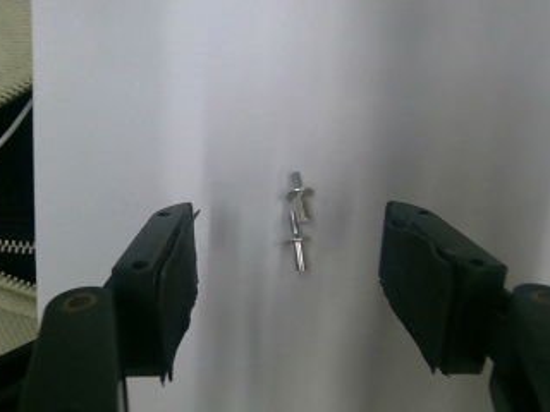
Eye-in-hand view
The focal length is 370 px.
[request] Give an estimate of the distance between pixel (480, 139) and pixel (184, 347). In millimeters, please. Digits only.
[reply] 120
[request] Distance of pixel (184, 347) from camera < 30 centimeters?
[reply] Yep.
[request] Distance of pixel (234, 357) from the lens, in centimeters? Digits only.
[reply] 13.0
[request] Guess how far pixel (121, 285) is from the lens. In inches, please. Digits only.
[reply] 2.6
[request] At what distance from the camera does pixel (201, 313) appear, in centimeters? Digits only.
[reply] 12.8
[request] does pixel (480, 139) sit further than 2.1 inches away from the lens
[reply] Yep.
